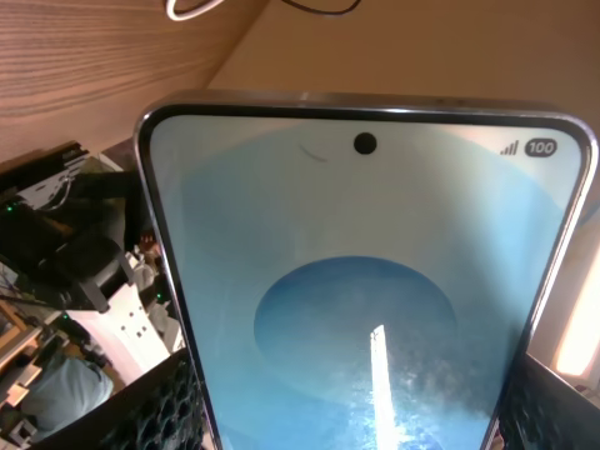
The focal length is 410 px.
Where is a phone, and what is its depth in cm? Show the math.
Pixel: (365, 216)
Endpoints: (168, 271), (555, 271)
Apparent size = 555 - 168 = 387 px
Actual size ≈ 7.1 cm
Distance from the camera = focal length * actual size / apparent size = 410 * 7.1 / 387 = 7.5 cm
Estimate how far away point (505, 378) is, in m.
0.085
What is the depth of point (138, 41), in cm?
47.5
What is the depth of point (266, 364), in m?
0.087
